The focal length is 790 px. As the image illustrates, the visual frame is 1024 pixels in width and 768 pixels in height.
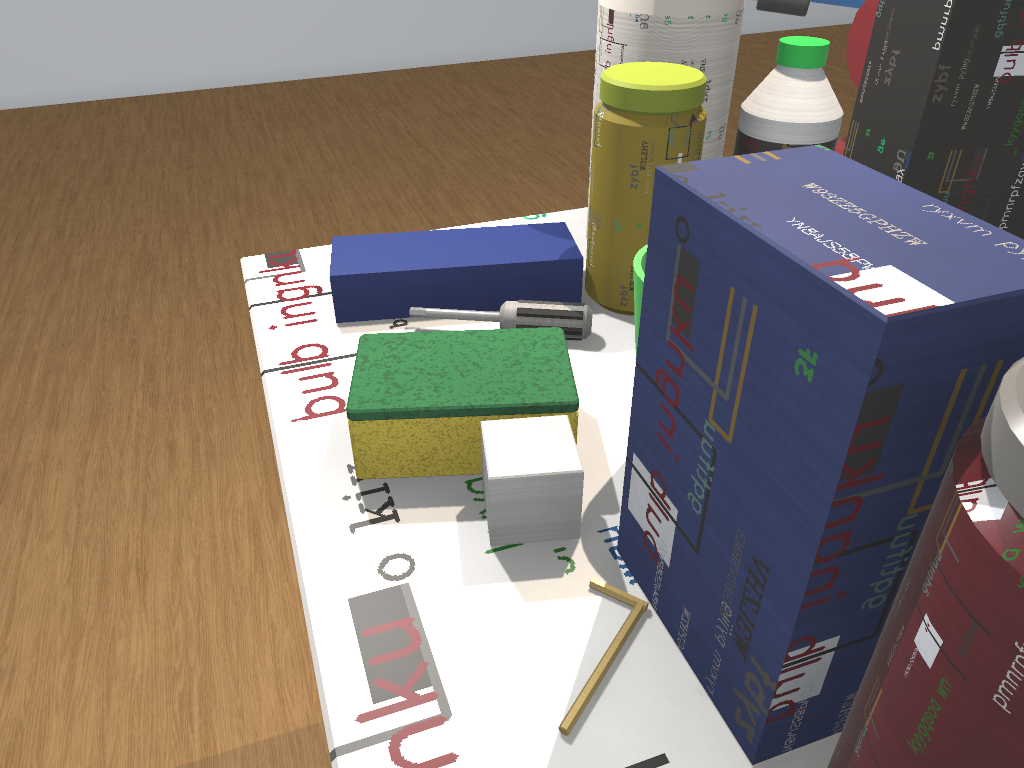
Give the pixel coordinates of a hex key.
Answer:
(609, 653)

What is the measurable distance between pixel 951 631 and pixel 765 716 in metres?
0.091

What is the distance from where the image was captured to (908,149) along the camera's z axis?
0.347 m

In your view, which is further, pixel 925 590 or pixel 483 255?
pixel 483 255

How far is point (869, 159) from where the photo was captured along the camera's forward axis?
0.376 metres

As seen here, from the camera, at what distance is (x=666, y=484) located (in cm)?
26.5

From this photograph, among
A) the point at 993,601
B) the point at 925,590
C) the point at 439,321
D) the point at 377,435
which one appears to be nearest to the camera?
the point at 993,601

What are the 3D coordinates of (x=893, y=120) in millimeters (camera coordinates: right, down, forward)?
(171, -118, 355)

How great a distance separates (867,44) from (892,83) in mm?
273

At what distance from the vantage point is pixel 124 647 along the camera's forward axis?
105.5cm

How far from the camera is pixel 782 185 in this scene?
0.217 meters

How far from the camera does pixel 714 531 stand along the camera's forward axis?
9.43 inches

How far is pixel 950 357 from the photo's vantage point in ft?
0.555

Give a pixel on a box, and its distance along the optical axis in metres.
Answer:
(800, 417), 0.189 metres

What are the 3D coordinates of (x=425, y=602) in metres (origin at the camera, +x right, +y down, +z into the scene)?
(-0.033, 0.083, 0.300)

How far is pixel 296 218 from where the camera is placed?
7.395ft

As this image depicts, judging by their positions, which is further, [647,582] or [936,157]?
[936,157]

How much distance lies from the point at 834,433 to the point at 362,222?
7.086 ft

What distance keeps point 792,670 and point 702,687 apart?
0.055 m
